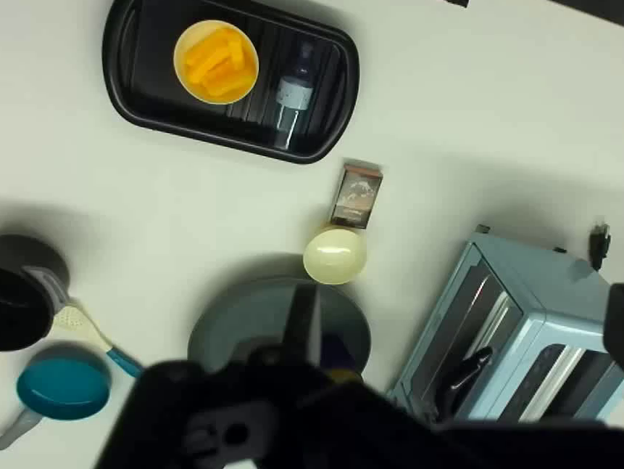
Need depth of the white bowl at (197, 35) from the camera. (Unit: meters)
It's 0.542 m away.

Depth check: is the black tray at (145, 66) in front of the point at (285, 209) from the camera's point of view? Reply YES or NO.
YES

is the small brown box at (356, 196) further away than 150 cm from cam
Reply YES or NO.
NO

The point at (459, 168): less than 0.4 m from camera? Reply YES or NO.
NO

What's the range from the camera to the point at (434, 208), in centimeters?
The camera is 69.1 cm from the point at (434, 208).

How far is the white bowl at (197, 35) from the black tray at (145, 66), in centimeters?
Straight line: 6.8 cm.

